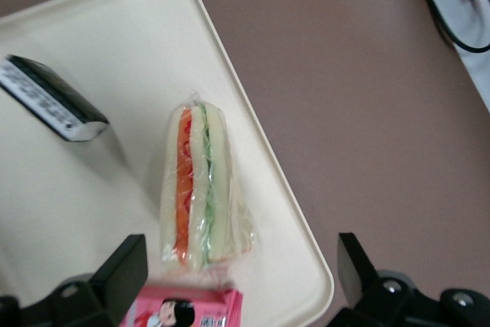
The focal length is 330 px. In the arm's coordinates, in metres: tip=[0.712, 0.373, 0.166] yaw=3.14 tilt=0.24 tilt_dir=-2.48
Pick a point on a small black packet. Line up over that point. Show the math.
Small black packet: at (47, 99)
Where the gripper would land: (229, 197)
Gap right in the image ≈ -0.134 m
Gap up in the image ≈ 0.078 m
Image right, in the arm's axes = (cos(yaw), sin(yaw)) = (cos(3.14), sin(3.14)) = (-1.000, 0.002)
Image up, in the arm's axes = (-sin(yaw), cos(yaw)) = (-0.002, -1.000)
Move = gap right × image right + gap up × image up = -0.134 × (-1.000, 0.002) + 0.078 × (-0.002, -1.000) = (0.134, -0.078) m
Target = tip + move = (0.712, 0.373) + (0.134, -0.078) = (0.846, 0.295) m
Distance to move = √(0.134² + (-0.078)²) = 0.155 m
Lined up already (within 0.02 m)? 0.155 ≥ 0.02, so no
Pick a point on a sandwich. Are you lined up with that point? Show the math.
Sandwich: at (201, 185)
Where the gripper would land: (229, 197)
Gap right in the image ≈ -0.021 m
Gap up in the image ≈ 0.011 m
Image right, in the arm's axes = (cos(yaw), sin(yaw)) = (cos(3.14), sin(3.14)) = (-1.000, 0.002)
Image up, in the arm's axes = (-sin(yaw), cos(yaw)) = (-0.002, -1.000)
Move = gap right × image right + gap up × image up = -0.021 × (-1.000, 0.002) + 0.011 × (-0.002, -1.000) = (0.021, -0.011) m
Target = tip + move = (0.712, 0.373) + (0.021, -0.011) = (0.733, 0.362) m
Distance to move = √(0.021² + (-0.011)²) = 0.024 m
Lined up (within 0.02 m)? 0.024 ≥ 0.02, so no
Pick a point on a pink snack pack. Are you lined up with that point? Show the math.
Pink snack pack: at (187, 310)
Where the gripper would land: (229, 197)
Gap right in the image ≈ -0.035 m
Gap up in the image ≈ -0.102 m
Image right, in the arm's axes = (cos(yaw), sin(yaw)) = (cos(3.14), sin(3.14)) = (-1.000, 0.002)
Image up, in the arm's axes = (-sin(yaw), cos(yaw)) = (-0.002, -1.000)
Move = gap right × image right + gap up × image up = -0.035 × (-1.000, 0.002) + (-0.102) × (-0.002, -1.000) = (0.035, 0.102) m
Target = tip + move = (0.712, 0.373) + (0.035, 0.102) = (0.747, 0.475) m
Distance to move = √(0.035² + 0.102²) = 0.108 m
Lined up (within 0.02 m)? 0.108 ≥ 0.02, so no
